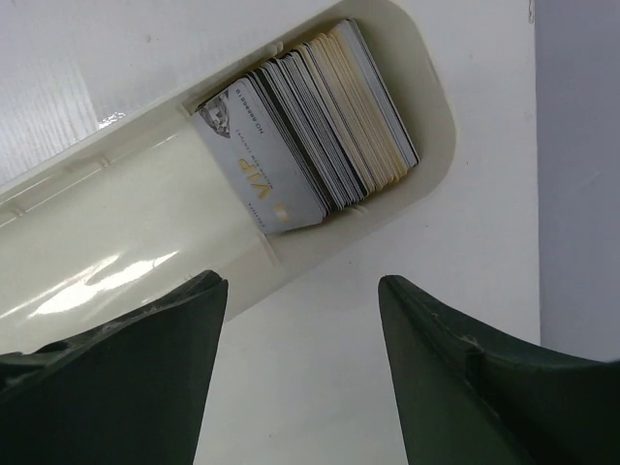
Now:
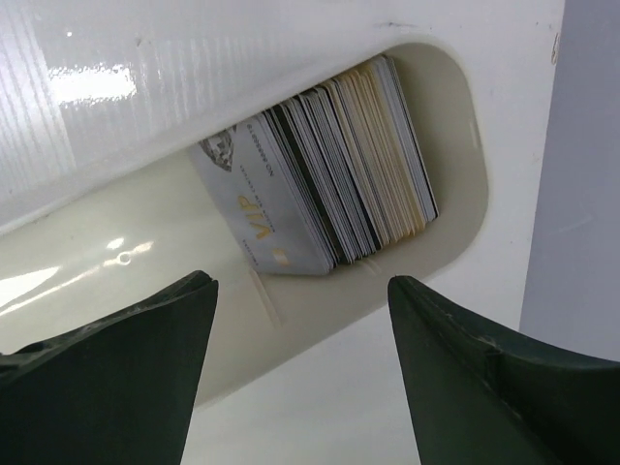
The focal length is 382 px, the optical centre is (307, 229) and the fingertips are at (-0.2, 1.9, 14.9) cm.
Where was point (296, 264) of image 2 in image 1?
[295, 218]
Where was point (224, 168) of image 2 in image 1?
[224, 135]
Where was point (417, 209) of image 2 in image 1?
[397, 156]
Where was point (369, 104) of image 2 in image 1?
[340, 63]
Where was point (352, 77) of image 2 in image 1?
[320, 40]
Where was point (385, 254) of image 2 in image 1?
[371, 198]
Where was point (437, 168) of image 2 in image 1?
[411, 116]
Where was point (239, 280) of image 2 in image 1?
[249, 242]
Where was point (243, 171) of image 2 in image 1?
[240, 135]
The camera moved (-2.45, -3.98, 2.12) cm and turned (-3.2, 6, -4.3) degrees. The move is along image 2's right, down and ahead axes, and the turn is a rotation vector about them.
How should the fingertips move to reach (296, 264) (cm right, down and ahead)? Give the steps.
In image 1: (295, 218)
Lens distortion: small
Without the rotation = (295, 218) rotated by (3.2, -6, 4.3) degrees = (256, 194)
Disparity in y = 194 − 264 = -70 px
Pixels from centre = 194 − 229 = -35 px
Depth = (focal length × move down − pixels from centre × move ahead) ÷ disparity = (382 × (-3.98) − (-35) × 2.12) ÷ (-70) = (-1520.36 − (-74.2)) ÷ (-70) = -1446.16 ÷ (-70) = 20.7 cm
Right of the camera = (x − centre x) × depth ÷ focal length = (296 − 307) × 20.7 ÷ 382 = -0.6 cm
Down from the camera = (y − centre y) × depth ÷ focal length = (264 − 229) × 20.7 ÷ 382 = 1.9 cm
Offset = (right, down, depth) − fingertips = (-0.6, 1.9, 20.7) − (-0.2, 1.9, 14.9) = (-0.4, 0.0, 5.8) cm
Between the fingers? no
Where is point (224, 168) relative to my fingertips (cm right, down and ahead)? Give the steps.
In image 1: (224, 135)
Lens distortion: small
Without the rotation = (224, 135) rotated by (3.2, -6, 4.3) degrees = (188, 101)
Disparity in y = 101 − 168 = -67 px
Pixels from centre = 101 − 229 = -128 px
Depth = (focal length × move down − pixels from centre × move ahead) ÷ disparity = (382 × (-3.98) − (-128) × 2.12) ÷ (-67) = (-1520.36 − (-271.36)) ÷ (-67) = -1249 ÷ (-67) = 18.6 cm
Right of the camera = (x − centre x) × depth ÷ focal length = (224 − 307) × 18.6 ÷ 382 = -4.0 cm
Down from the camera = (y − centre y) × depth ÷ focal length = (168 − 229) × 18.6 ÷ 382 = -3.0 cm
Offset = (right, down, depth) − fingertips = (-4.0, -3.0, 18.6) − (-0.2, 1.9, 14.9) = (-3.8, -4.9, 3.7) cm
Between the fingers? no
